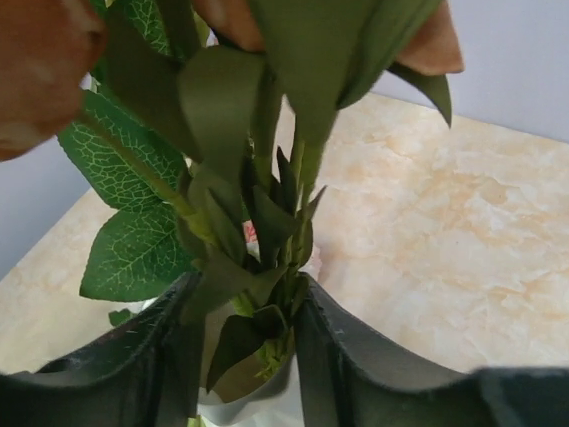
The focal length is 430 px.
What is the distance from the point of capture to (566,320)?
34.4 centimetres

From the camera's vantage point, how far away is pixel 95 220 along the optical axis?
55.9cm

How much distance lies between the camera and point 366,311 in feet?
1.283

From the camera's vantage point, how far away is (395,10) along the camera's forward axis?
0.229 ft

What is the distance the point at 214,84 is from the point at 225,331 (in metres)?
0.078

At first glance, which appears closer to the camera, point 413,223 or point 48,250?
point 413,223

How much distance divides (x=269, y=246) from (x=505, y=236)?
1.138 feet

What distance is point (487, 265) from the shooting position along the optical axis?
0.385 m

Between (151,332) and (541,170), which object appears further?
(541,170)

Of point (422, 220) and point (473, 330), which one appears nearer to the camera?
point (473, 330)

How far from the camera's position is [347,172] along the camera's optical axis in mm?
487

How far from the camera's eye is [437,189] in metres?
0.443

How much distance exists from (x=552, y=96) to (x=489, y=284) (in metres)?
0.185

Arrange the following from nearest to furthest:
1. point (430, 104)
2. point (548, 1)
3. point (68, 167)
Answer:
1. point (548, 1)
2. point (430, 104)
3. point (68, 167)

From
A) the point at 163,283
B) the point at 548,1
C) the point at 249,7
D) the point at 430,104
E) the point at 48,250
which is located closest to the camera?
the point at 249,7

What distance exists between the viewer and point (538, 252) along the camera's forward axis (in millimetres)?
379

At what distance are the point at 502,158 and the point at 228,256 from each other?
1.334 ft

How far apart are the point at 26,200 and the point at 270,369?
23.00 inches

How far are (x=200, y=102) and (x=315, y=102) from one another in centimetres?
2.2

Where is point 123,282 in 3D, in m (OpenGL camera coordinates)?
(-0.051, -0.022, -0.132)

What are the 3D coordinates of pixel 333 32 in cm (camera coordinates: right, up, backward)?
(0.8, 3.0, -7.2)

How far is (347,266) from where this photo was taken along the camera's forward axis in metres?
0.422

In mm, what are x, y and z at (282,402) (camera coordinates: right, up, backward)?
(-1, -71, -161)
